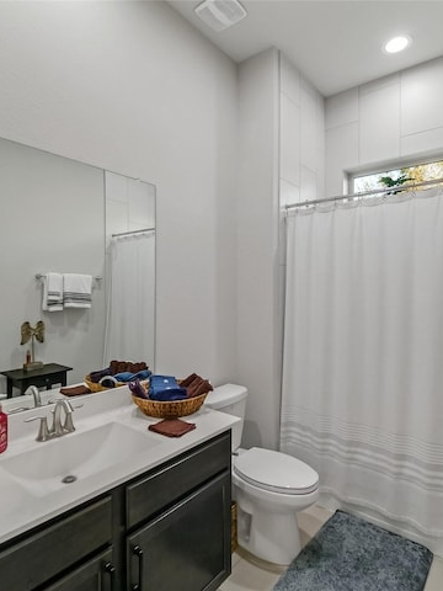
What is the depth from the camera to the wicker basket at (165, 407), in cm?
164.6
